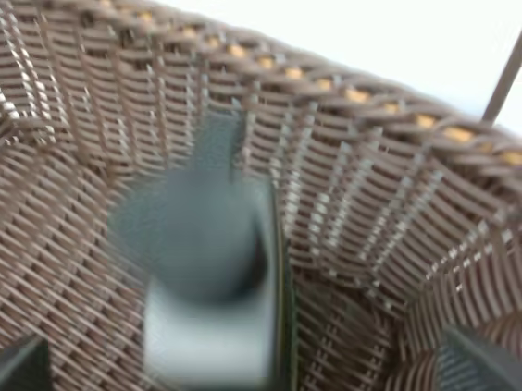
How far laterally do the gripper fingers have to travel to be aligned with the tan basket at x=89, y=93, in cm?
About 6.5 cm left, I think.
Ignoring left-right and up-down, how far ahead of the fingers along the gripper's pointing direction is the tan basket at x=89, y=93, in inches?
That'd be 6.1 in.
